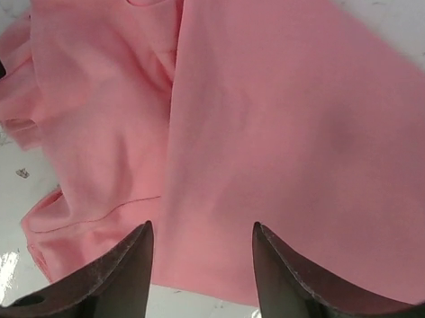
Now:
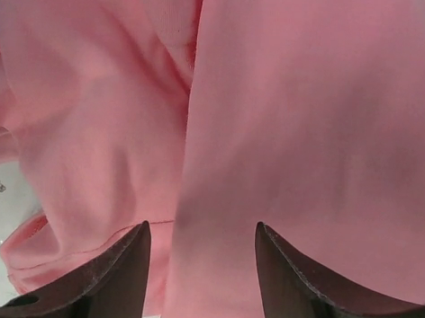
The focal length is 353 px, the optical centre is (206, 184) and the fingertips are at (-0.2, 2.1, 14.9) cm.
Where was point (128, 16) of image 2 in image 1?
[129, 33]
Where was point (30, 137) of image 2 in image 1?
[51, 126]
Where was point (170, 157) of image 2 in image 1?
[160, 141]
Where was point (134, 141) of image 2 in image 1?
[131, 128]
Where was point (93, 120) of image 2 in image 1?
[100, 112]
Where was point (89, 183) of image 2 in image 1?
[95, 161]
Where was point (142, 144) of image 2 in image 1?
[137, 130]
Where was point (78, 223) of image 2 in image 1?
[86, 193]
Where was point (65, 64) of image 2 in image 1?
[80, 68]
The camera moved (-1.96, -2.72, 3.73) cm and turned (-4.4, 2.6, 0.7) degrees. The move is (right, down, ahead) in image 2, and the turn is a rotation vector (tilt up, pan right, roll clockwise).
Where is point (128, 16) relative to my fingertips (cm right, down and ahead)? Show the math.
Same point in image 1: (129, 33)
Lens distortion: small
Without the rotation = (129, 33) rotated by (4.4, -2.6, -0.7) degrees = (107, -1)
Shift in x = 107 - 128 = -21 px
Pixels from centre = 107 - 206 = -99 px
Depth = (focal length * move right - pixels from centre * move ahead) / shift = (353 * (-1.96) - (-99) * 3.73) / (-21) = (-691.88 - (-369.27)) / (-21) = -322.61 / (-21) = 15.4 cm
Right of the camera = (x - centre x) * depth / focal length = (128 - 206) * 15.4 / 353 = -3.4 cm
Down from the camera = (y - centre y) * depth / focal length = (16 - 184) * 15.4 / 353 = -7.3 cm
Offset = (right, down, depth) - fingertips = (-3.4, -7.3, 15.4) - (-0.2, 2.1, 14.9) = (-3.2, -9.4, 0.5) cm
Between the fingers? no
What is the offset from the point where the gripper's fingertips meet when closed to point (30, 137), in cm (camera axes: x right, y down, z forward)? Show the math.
Same point in image 1: (51, 126)
Lens distortion: small
Without the rotation = (51, 126) rotated by (4.4, -2.6, -0.7) degrees = (28, 98)
Shift in y = 98 - 137 = -39 px
Pixels from centre = 98 - 184 = -86 px
Depth = (focal length * move down - pixels from centre * move ahead) / shift = (353 * (-2.72) - (-86) * 3.73) / (-39) = (-960.16 - (-320.78)) / (-39) = -639.38 / (-39) = 16.4 cm
Right of the camera = (x - centre x) * depth / focal length = (30 - 206) * 16.4 / 353 = -8.2 cm
Down from the camera = (y - centre y) * depth / focal length = (137 - 184) * 16.4 / 353 = -2.2 cm
Offset = (right, down, depth) - fingertips = (-8.2, -2.2, 16.4) - (-0.2, 2.1, 14.9) = (-8.0, -4.3, 1.5) cm
Between the fingers? no
